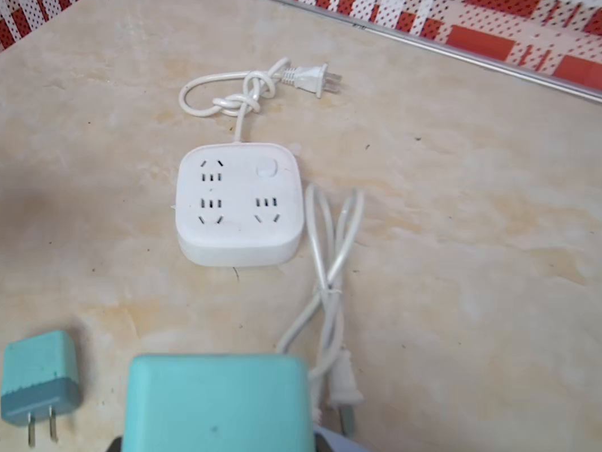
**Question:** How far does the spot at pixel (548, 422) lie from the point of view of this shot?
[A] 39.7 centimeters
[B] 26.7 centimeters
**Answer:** [B]

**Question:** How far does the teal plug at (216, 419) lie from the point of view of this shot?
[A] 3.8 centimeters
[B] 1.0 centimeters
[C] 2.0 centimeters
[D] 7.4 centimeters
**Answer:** [D]

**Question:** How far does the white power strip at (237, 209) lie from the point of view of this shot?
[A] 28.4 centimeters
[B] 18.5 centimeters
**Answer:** [A]

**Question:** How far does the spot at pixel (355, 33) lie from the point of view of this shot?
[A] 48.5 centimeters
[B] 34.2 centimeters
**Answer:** [A]

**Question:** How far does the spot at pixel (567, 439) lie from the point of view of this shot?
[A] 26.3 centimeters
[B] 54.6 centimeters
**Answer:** [A]

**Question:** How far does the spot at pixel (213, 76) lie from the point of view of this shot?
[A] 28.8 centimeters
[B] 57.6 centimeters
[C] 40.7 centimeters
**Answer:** [C]

